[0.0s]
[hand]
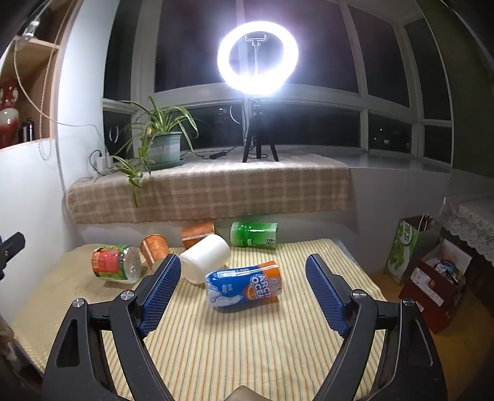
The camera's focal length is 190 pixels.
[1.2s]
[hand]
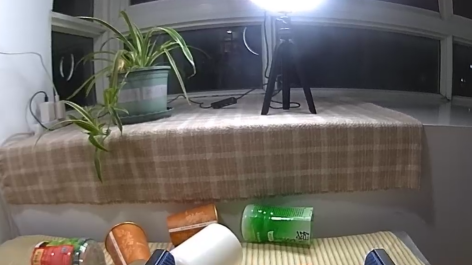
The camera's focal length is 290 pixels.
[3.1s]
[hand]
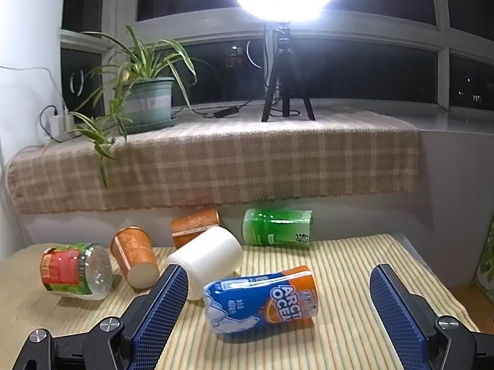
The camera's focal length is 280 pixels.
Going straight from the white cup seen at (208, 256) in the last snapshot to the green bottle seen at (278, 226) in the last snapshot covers 139mm.
